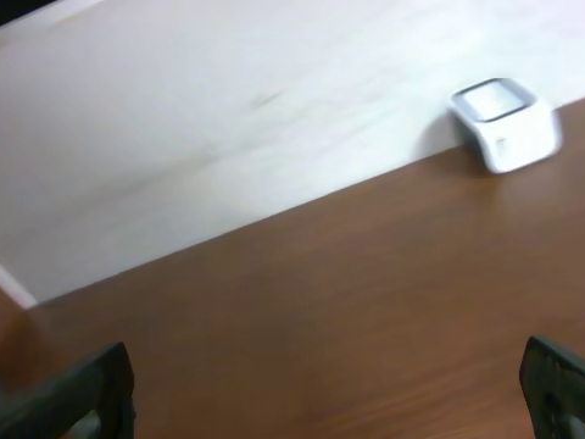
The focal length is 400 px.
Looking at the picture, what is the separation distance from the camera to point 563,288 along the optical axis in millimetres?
296

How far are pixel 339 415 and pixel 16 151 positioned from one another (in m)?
0.594

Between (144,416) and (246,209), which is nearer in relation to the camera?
(144,416)

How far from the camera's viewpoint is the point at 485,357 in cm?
27.5

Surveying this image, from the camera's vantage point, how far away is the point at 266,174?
62.7 centimetres

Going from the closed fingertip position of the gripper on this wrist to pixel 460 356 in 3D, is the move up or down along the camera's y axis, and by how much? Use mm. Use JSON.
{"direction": "down", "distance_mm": 69}

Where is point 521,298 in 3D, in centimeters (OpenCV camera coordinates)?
(18.7, 6.4, 30.6)

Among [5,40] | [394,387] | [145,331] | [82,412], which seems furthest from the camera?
[5,40]

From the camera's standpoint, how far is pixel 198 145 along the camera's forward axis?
23.85 inches

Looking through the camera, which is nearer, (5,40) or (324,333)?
(324,333)

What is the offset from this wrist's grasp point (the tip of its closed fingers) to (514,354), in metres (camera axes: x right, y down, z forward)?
(0.151, 0.062, 0.172)

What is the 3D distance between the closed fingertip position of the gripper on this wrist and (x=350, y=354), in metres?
0.255

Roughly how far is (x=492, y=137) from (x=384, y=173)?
0.625ft

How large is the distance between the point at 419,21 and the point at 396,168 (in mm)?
211

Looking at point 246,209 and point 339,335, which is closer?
point 339,335

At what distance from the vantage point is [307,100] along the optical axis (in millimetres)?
576

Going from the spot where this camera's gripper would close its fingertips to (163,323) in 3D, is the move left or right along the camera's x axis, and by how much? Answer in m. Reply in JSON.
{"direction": "left", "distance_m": 0.164}

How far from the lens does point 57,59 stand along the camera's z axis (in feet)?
1.823

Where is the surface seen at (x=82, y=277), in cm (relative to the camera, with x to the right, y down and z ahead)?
(-35.8, 9.9, 70.9)

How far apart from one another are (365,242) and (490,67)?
0.329m

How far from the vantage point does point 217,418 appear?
0.333m

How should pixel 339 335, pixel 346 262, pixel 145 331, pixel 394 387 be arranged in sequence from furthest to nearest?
1. pixel 145 331
2. pixel 346 262
3. pixel 339 335
4. pixel 394 387

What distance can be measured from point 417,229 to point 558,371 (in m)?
0.385

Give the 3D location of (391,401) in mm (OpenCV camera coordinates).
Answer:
(72, 132, 278)

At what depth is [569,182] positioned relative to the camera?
407mm

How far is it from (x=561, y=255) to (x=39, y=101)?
0.668 meters

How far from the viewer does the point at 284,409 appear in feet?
1.029
